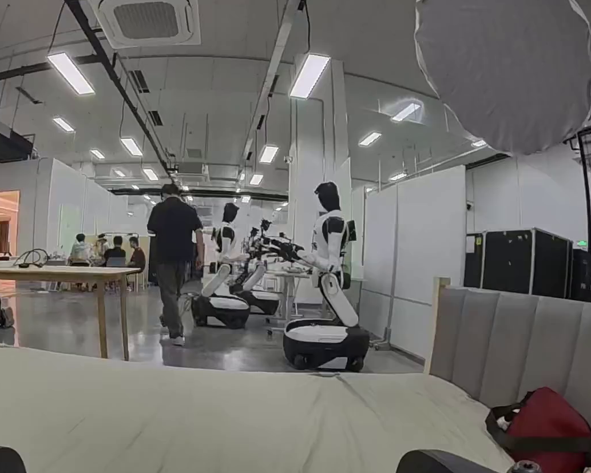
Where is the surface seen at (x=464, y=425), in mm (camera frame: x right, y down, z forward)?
(480, 456, 703)

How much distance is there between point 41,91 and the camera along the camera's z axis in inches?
224.62

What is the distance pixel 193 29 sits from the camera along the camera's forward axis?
294.4 centimetres

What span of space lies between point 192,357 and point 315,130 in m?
5.105

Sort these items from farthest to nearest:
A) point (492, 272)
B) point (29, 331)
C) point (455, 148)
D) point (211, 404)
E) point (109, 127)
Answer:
point (455, 148) > point (109, 127) > point (492, 272) > point (29, 331) > point (211, 404)

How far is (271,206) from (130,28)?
5779 millimetres

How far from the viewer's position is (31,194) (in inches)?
213.28

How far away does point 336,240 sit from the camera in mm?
2554

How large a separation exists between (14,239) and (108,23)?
5.684 metres

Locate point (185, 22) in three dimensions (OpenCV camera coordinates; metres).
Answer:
(-0.949, -2.271, 2.813)

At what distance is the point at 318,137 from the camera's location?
20.781 feet

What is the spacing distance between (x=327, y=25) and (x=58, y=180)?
6327mm

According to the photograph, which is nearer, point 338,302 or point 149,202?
point 338,302

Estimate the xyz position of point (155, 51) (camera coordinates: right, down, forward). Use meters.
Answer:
(-2.525, -3.903, 5.583)

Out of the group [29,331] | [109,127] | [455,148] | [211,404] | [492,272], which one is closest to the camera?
[211,404]

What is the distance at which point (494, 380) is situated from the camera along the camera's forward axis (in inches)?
31.84

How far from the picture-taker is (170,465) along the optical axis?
1.455 ft

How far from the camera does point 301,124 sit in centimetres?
632.1

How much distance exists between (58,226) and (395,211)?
6638 millimetres

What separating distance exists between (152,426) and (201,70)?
24.033ft

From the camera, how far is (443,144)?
342.50 inches

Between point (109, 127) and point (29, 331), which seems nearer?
point (29, 331)
